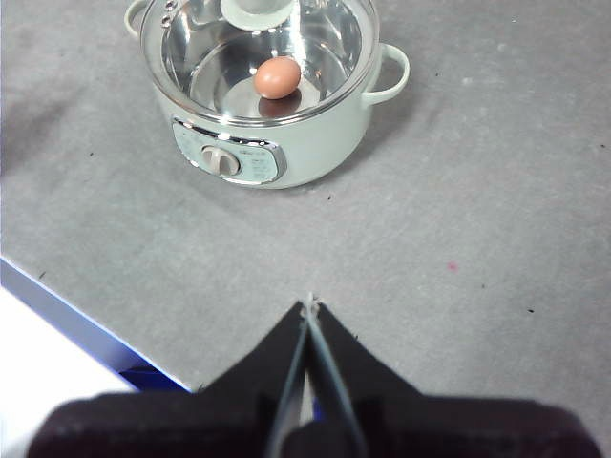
The depth of the egg seen at x=278, y=77 is 0.48 m.
The camera's distance to the spot at pixel x=395, y=171 comes out to 0.52 m.
The Euclidean distance from the spot at pixel x=395, y=171 to the spot at pixel x=425, y=167 measures 0.04 m.
The distance between the lens and the spot at pixel x=271, y=312 is 0.45 m.
In the depth comparison of the spot at pixel x=441, y=441 and the spot at pixel x=410, y=183, the closer one is the spot at pixel x=441, y=441.
